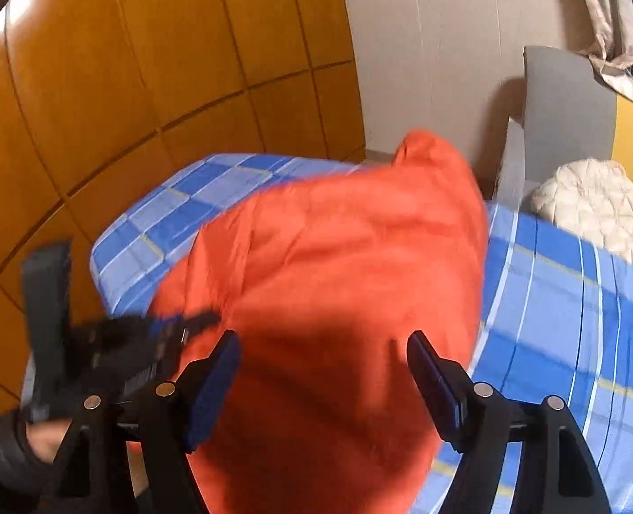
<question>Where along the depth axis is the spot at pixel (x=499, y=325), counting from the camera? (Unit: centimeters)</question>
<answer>It's about 28 cm away.</answer>
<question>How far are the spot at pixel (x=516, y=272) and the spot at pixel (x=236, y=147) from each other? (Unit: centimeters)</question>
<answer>About 106 cm, straight-line.</answer>
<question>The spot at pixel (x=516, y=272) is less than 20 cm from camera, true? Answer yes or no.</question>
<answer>no</answer>
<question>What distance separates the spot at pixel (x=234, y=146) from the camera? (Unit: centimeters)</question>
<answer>It's roughly 103 cm from the lens.</answer>
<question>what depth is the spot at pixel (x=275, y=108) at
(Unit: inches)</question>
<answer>Somewhere near 43 in.</answer>
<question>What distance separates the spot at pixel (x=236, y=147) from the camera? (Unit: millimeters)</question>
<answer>It's about 1039 mm away.</answer>
